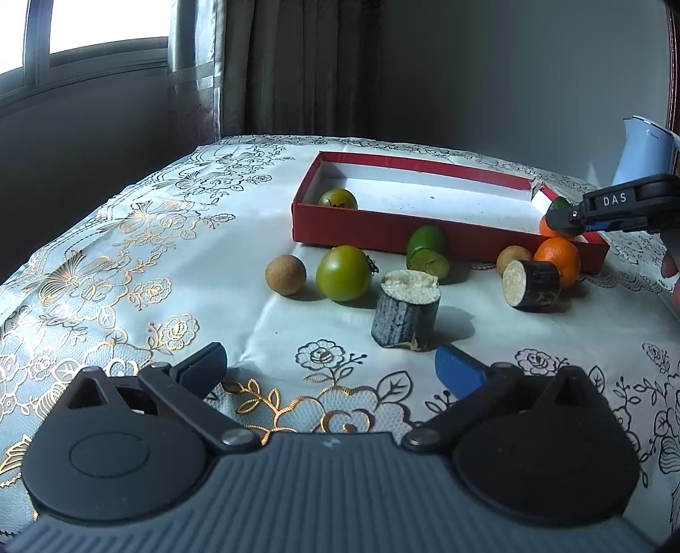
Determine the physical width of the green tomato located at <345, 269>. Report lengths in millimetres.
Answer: 33 millimeters
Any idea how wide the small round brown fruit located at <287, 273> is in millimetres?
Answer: 25 millimeters
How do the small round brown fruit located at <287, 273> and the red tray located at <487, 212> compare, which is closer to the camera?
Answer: the small round brown fruit
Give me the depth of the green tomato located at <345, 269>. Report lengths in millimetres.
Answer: 184 millimeters
